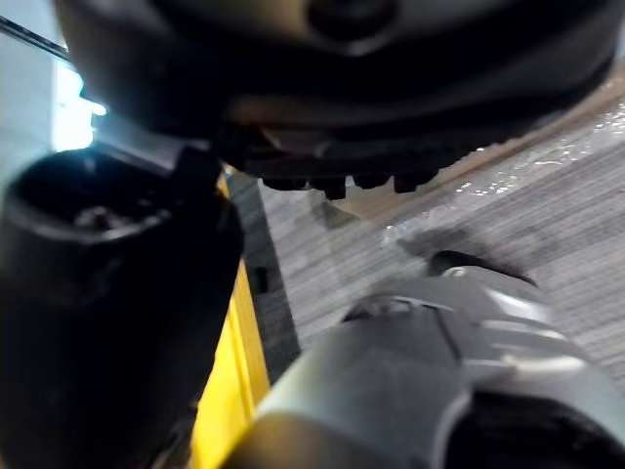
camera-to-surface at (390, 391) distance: 9 cm
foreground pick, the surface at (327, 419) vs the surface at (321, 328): the surface at (327, 419)
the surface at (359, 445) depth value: 8 cm
